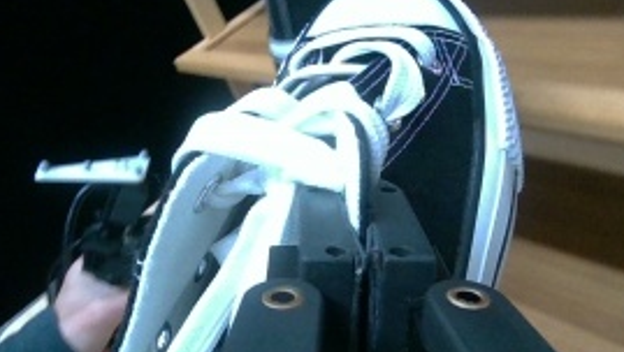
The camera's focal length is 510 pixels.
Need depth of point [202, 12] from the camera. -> Its depth is about 16.8 inches.
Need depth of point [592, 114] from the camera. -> The depth is 8.4 inches.
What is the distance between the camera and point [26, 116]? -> That's 34.9 inches.
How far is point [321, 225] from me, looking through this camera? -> Depth: 3.6 inches.
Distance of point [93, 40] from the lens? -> Somewhere near 37.2 inches.
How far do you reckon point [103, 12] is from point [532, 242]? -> 34.1 inches or so.
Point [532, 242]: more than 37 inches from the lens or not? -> no
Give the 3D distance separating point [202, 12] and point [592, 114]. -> About 12.6 inches, straight-line.
